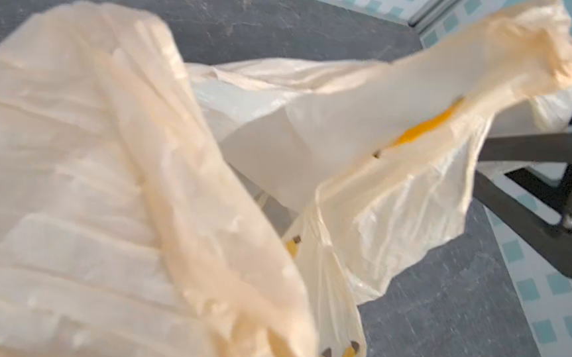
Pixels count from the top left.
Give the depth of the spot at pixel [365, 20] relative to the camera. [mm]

866 millimetres.

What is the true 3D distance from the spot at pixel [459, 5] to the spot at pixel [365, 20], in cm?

20.8 centimetres.

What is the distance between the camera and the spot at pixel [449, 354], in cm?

64.6 centimetres.

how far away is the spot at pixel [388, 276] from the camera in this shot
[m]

0.222 metres.

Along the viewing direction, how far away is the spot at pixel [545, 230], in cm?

25.3 centimetres.

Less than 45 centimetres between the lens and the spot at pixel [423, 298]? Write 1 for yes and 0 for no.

0

